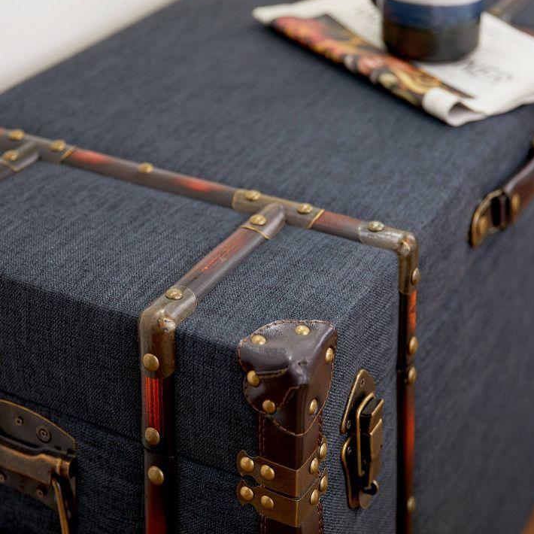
Need to know how long the brass latch at pixel (362, 441) is before moving on.
[A] 0.087 metres [B] 0.058 metres [C] 0.039 metres
[A]
